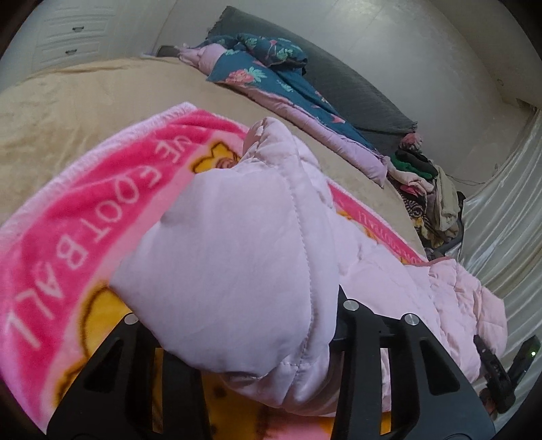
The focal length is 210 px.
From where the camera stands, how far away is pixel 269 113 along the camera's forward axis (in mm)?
959

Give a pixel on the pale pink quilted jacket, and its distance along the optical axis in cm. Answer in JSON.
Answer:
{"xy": [236, 244], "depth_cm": 6.6}

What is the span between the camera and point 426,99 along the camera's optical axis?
152.1 centimetres

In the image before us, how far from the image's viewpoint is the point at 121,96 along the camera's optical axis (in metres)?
0.410

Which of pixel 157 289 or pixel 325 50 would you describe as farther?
pixel 325 50

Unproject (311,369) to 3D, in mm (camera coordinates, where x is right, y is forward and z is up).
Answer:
(15, 61, -57)

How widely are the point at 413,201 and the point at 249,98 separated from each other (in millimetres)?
1448

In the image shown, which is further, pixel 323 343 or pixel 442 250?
pixel 442 250

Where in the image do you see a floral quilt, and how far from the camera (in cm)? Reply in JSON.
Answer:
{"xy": [271, 74], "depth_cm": 100.8}

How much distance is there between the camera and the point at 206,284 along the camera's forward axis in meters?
0.059

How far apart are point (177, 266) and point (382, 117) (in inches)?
83.07

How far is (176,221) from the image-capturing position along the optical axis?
2.70 inches

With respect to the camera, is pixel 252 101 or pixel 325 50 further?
pixel 325 50

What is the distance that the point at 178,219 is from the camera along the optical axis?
6.9 cm

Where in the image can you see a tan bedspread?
(84, 112)

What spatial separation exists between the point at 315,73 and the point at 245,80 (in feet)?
3.033

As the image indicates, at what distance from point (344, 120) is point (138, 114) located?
118.3cm

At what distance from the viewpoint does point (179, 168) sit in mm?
316

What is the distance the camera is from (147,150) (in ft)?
0.977

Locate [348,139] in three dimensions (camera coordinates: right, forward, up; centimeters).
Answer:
(46.4, 112.9, 45.2)

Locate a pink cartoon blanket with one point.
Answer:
(78, 216)

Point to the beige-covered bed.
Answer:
[68, 112]
